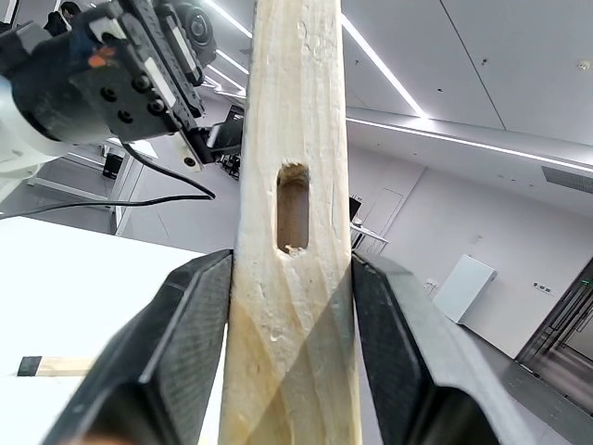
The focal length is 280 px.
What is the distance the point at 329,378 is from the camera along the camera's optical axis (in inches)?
3.23

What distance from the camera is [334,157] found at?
0.327 ft

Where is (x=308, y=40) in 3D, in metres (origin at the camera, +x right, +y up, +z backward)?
(0.005, 0.079, -0.112)

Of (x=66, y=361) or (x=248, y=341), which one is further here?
(x=66, y=361)

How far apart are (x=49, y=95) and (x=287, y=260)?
0.570ft

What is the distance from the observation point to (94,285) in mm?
547

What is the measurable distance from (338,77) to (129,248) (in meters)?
0.772

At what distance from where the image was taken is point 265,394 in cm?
8.2

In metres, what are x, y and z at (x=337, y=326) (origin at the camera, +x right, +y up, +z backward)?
(0.013, -0.027, -0.085)

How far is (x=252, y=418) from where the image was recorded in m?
0.081

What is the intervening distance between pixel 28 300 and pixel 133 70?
489mm

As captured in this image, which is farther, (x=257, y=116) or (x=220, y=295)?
(x=257, y=116)

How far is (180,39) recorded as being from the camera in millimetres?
182

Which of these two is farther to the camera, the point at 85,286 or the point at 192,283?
the point at 85,286

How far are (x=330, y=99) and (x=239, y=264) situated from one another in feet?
0.230

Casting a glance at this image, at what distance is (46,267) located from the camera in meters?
0.525

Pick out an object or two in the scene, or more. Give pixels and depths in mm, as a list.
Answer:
- slotted wooden leg (296, 111): 105 mm

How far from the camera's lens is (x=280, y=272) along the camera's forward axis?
0.292 feet
